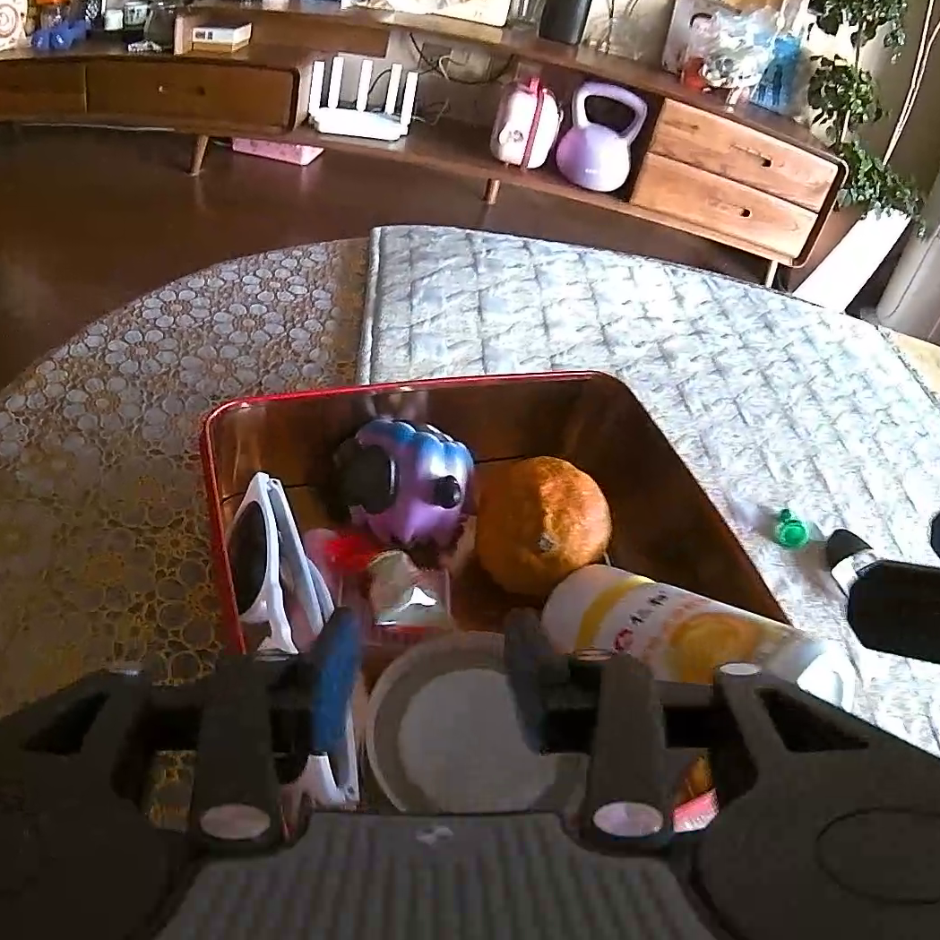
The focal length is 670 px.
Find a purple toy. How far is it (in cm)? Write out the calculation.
Pixel: (406, 475)
Endpoints: (339, 471), (466, 496)
Apparent size = sqrt((466 - 339)^2 + (496 - 471)^2) = 129 px
Physical size ≈ 4.9 cm
Distance = focal length * physical size / apparent size = 670 * 4.9 / 129 = 25.4 cm
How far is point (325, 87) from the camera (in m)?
1.514
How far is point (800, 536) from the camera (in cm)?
32.4
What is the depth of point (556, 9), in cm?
139.9
